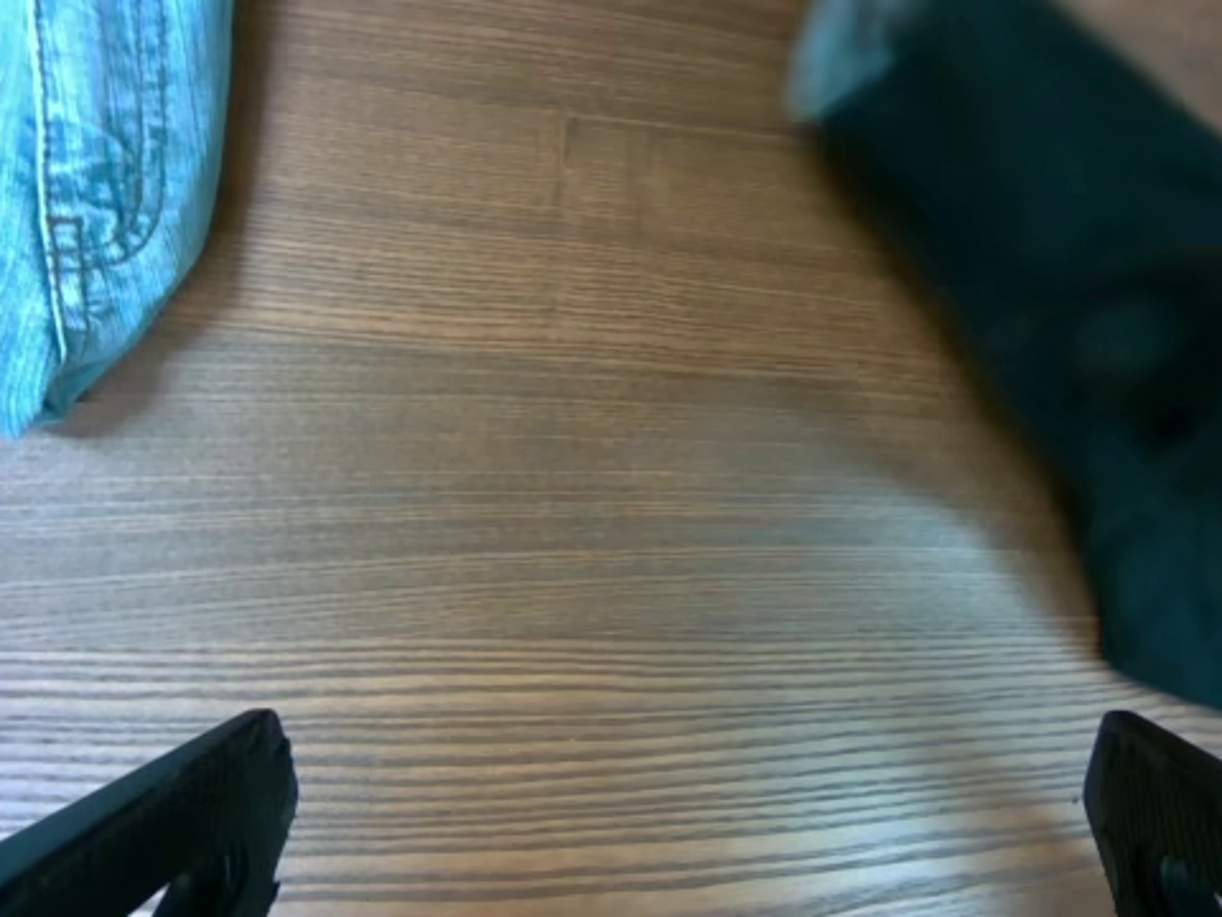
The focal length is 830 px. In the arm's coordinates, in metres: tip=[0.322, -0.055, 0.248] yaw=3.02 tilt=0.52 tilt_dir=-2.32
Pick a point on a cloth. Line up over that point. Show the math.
Cloth: pixel (52, 98)
Where the gripper would land: (494, 513)
Error right in the image ≈ -0.136 m
Error up in the image ≈ 0.134 m
Image right, in the arm's axes = (cos(yaw), sin(yaw)) = (cos(3.02), sin(3.02)) = (-0.993, 0.121)
Image up, in the arm's axes = (-sin(yaw), cos(yaw)) = (-0.121, -0.993)
Move = error right × image right + error up × image up = -0.136 × (-0.993, 0.121) + 0.134 × (-0.121, -0.993) = (0.119, -0.150) m
Target = tip + move = (0.322, -0.055) + (0.119, -0.150) = (0.441, -0.205) m
Distance to move = √(0.119² + (-0.150)²) = 0.191 m
Already lined up (within 0.02 m)? 0.191 ≥ 0.02, so no
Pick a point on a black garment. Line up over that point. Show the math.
Black garment: pixel (1065, 202)
Where the gripper would land: (494, 513)
Error right in the image ≈ 0.273 m
Error up in the image ≈ 0.150 m
Image right, in the arm's axes = (cos(yaw), sin(yaw)) = (cos(3.02), sin(3.02)) = (-0.993, 0.121)
Image up, in the arm's axes = (-sin(yaw), cos(yaw)) = (-0.121, -0.993)
Move = error right × image right + error up × image up = 0.273 × (-0.993, 0.121) + 0.150 × (-0.121, -0.993) = (-0.289, -0.116) m
Target = tip + move = (0.322, -0.055) + (-0.289, -0.116) = (0.033, -0.171) m
Distance to move = √((-0.289)² + (-0.116)²) = 0.311 m
Already lined up (within 0.02 m)? 0.311 ≥ 0.02, so no
